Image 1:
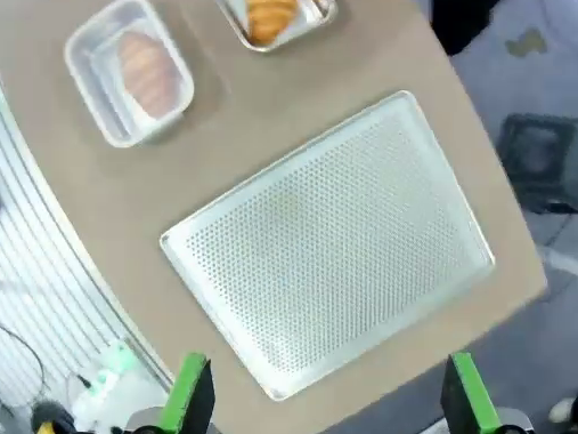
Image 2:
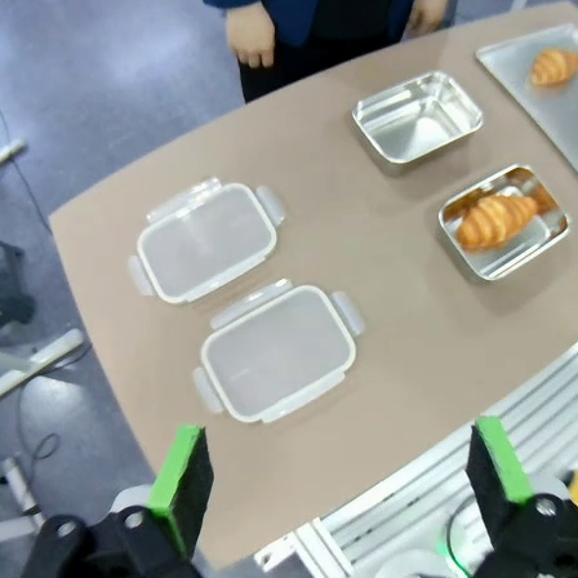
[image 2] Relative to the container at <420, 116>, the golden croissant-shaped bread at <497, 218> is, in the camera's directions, 9.1 centimeters right, 19.0 centimeters down and 9.5 centimeters back.
